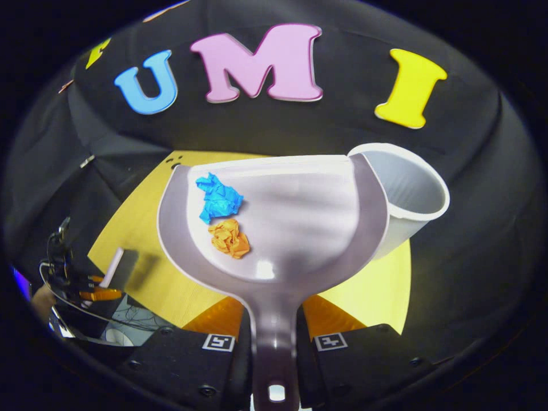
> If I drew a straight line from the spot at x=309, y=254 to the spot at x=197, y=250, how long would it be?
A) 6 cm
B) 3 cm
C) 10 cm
C
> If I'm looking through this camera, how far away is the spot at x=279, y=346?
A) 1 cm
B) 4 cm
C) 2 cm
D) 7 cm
D
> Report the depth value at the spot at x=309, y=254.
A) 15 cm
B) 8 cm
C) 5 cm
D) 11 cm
A
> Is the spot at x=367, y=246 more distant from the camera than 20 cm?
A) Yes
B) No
B
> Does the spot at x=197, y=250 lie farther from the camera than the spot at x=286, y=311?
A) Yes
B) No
A
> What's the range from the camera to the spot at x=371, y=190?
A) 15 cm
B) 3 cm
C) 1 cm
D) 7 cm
A
